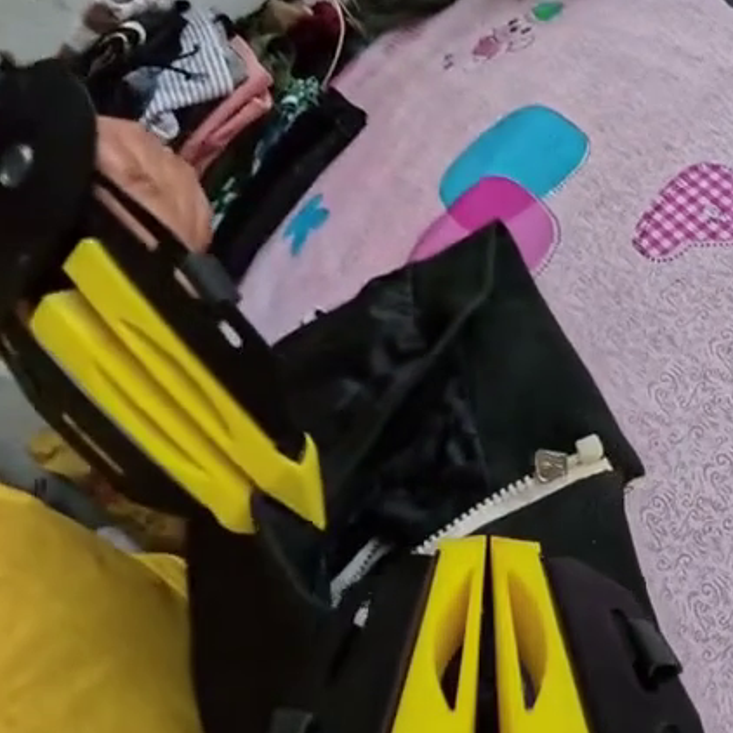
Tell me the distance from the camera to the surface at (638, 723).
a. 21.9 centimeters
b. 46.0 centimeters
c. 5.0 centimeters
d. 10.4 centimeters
c
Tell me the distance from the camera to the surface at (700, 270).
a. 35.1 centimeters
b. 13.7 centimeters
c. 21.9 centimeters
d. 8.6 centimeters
c
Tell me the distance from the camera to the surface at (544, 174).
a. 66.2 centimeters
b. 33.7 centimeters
b
